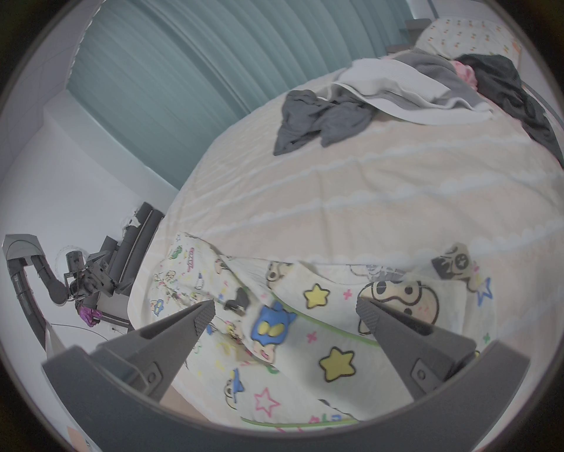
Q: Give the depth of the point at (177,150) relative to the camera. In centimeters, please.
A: 148.7 cm
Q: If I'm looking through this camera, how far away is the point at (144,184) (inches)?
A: 63.0 in
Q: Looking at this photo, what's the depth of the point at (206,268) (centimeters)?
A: 23.8 cm
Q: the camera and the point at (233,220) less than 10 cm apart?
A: no
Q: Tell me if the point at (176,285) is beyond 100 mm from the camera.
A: yes
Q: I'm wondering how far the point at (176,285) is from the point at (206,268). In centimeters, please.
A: 9.2 cm
